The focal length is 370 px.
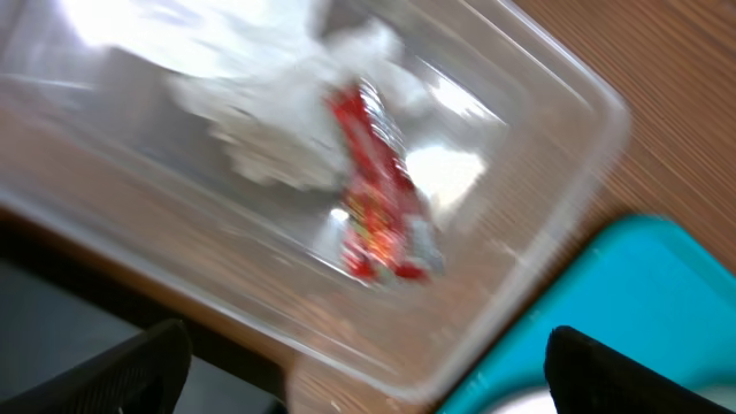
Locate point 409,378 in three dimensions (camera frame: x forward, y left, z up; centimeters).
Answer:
(31.6, -3.5, -14.5)

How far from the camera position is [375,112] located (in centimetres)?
21.2

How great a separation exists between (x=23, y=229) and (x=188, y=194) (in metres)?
0.116

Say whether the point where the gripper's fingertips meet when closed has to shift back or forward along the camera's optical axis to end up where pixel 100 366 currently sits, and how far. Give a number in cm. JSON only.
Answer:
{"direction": "back", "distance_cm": 2.8}

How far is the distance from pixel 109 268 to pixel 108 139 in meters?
0.094

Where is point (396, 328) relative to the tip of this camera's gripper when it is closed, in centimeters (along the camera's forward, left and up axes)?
(20.9, -2.3, -6.4)

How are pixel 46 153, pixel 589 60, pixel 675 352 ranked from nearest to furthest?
pixel 46 153 < pixel 589 60 < pixel 675 352

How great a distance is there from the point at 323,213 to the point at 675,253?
0.962 ft

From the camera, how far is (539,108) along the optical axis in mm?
277

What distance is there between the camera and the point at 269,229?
0.276m

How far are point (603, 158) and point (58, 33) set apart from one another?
391mm

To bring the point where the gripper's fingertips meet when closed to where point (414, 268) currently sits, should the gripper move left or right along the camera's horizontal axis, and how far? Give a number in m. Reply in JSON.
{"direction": "right", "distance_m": 0.032}

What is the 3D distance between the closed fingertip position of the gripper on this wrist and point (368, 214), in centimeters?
16.5

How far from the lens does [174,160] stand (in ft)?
0.847

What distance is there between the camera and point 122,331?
0.274 m

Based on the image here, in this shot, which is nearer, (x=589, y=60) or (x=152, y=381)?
(x=152, y=381)

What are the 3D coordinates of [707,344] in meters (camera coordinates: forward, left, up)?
(0.331, -0.303, -0.122)

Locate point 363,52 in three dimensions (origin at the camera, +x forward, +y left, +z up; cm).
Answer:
(23.4, 0.3, 9.8)

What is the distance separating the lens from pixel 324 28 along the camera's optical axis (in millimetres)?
249

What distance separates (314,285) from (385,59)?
0.173 m

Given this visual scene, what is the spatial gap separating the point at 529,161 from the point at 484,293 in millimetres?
111

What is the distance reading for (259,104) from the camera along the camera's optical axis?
239mm

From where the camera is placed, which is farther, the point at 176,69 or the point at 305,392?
the point at 305,392

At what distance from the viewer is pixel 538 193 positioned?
291 millimetres

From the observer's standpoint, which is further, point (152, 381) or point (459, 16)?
point (459, 16)

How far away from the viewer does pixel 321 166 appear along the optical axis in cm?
25.8

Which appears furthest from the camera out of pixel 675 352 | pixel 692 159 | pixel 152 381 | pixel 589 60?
pixel 675 352
